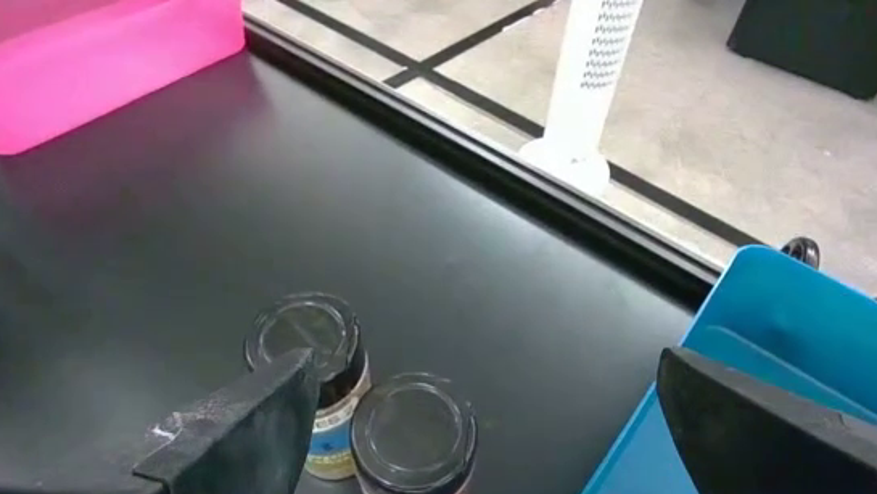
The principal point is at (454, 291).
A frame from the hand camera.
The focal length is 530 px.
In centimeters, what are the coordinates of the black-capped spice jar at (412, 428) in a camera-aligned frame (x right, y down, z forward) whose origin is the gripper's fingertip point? (-2.3, 2.9, 6.9)
